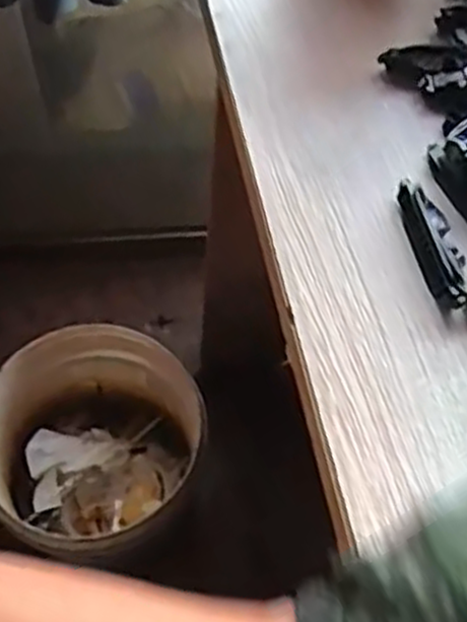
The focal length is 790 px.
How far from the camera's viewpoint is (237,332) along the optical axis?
1.14m

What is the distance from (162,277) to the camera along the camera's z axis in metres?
1.25

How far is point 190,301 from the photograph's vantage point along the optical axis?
4.129ft

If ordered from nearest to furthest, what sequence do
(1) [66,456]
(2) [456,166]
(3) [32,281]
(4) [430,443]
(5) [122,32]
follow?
(4) [430,443] < (2) [456,166] < (1) [66,456] < (3) [32,281] < (5) [122,32]

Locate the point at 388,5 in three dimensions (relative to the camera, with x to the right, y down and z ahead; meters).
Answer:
(0.107, -0.212, 0.537)

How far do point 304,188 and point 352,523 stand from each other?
191 mm

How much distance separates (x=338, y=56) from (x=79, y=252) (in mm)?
787

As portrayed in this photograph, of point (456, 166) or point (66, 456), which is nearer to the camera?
point (456, 166)

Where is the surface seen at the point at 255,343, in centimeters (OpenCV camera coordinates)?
(3.2, 4.6, 115.4)

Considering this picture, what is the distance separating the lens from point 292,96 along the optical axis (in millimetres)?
500

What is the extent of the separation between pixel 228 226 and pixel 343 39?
50.7 cm

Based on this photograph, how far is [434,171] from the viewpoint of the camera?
469 millimetres

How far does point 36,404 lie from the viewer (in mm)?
1019

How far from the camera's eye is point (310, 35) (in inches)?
20.82

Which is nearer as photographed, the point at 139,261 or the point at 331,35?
the point at 331,35

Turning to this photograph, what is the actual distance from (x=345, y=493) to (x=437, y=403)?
0.07 meters

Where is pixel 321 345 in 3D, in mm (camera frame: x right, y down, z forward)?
(45, 17, 406)

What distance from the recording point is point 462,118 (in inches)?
18.61

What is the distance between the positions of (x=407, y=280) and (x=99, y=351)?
25.48 inches

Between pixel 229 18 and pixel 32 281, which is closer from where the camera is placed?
pixel 229 18

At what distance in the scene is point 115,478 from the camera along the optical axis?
1040 mm

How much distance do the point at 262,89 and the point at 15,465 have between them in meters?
0.68

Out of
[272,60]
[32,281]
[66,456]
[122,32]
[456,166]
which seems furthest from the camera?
[122,32]
